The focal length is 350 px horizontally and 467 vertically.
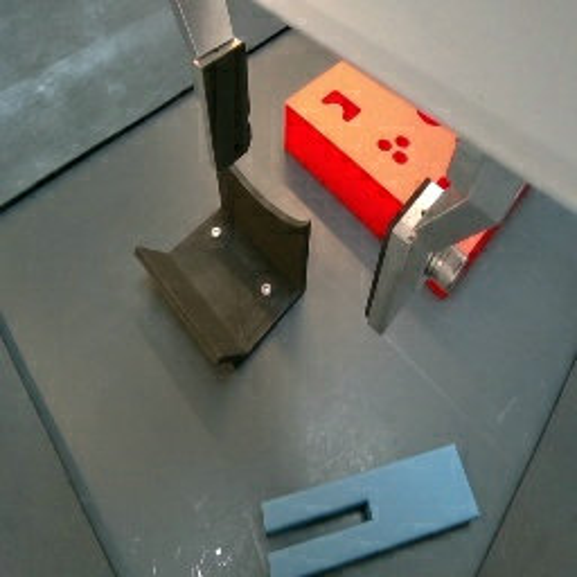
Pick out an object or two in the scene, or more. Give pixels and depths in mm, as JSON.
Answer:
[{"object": "orange-red board", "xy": [361, 147], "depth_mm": 361}, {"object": "dark fixture", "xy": [228, 282], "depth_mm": 339}]

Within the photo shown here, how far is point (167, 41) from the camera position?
0.466 m

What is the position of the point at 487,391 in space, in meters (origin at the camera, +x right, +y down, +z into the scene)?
(0.177, 0.066, 0.300)

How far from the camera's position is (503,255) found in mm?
365

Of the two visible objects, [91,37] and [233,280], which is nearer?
[233,280]

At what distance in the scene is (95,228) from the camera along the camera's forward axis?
377mm

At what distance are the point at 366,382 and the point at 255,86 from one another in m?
0.350

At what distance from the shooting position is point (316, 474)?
10.66 inches

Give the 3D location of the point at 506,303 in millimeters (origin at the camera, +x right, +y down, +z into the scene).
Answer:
(218, 11, 340)

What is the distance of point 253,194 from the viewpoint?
1.056 ft

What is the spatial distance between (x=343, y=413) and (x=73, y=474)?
0.708 feet

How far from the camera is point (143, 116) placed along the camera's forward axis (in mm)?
453

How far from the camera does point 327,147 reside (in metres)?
0.374

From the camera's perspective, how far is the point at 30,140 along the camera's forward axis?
0.395m

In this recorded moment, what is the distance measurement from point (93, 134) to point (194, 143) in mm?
121

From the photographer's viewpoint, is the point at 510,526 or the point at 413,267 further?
the point at 510,526

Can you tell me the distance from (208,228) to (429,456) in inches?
10.17

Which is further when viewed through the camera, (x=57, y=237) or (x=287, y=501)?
(x=57, y=237)
